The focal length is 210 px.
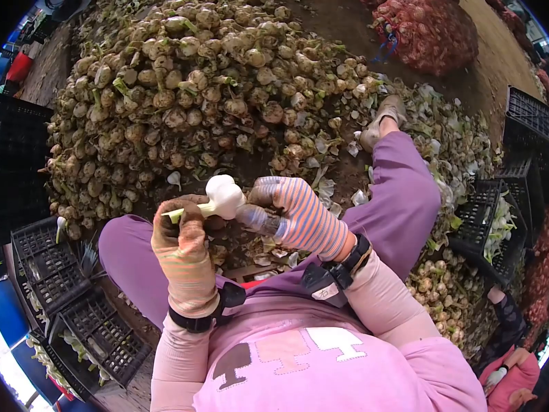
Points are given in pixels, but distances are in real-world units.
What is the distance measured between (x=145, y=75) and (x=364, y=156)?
64.5 cm

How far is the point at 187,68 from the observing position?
0.394m

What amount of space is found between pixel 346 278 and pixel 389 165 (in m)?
0.261

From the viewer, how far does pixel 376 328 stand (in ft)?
0.837

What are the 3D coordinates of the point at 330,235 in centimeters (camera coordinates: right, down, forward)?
(6.2, 3.2, 22.7)

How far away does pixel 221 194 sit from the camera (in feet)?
0.703

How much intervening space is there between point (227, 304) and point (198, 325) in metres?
0.048

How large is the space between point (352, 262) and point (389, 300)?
85mm

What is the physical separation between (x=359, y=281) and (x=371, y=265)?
2.5 centimetres

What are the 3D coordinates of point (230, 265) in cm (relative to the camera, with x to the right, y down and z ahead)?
(-13.5, 18.1, 61.3)

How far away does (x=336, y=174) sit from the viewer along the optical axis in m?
0.605

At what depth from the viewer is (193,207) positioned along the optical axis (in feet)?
0.656

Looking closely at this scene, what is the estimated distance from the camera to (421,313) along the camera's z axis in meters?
0.219

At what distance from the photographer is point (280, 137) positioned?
55.6 centimetres

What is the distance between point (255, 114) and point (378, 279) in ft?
1.564

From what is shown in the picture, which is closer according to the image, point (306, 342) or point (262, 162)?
point (306, 342)

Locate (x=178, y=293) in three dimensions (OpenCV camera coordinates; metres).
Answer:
(-0.106, 0.096, 0.201)

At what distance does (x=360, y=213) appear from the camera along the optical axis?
0.336 meters

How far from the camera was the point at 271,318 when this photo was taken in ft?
0.882
